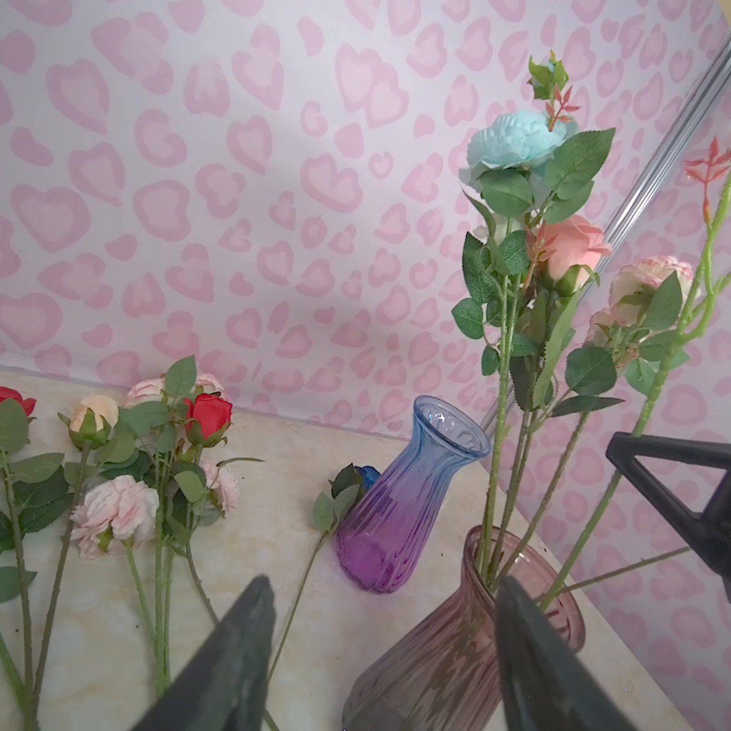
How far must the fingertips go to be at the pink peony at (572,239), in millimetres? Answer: 321 millimetres.
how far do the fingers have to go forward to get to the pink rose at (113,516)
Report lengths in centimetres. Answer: Roughly 22.0 centimetres ahead of the tips.
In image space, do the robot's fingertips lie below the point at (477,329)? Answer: Yes.
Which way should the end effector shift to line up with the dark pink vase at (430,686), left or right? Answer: It's right for the dark pink vase at (430,686).
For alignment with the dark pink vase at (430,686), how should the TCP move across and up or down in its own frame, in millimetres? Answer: It's 40 millimetres to the right and 251 millimetres down in the gripper's frame.
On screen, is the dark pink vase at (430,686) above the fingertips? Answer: No.
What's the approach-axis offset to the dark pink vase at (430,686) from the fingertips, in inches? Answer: 4.4 inches in the pointing direction.
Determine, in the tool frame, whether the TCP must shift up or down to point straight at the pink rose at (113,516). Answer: To aim directly at the pink rose at (113,516), the end effector must shift, in its own frame, down.
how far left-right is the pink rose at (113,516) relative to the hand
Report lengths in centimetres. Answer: 24.1 centimetres to the left.
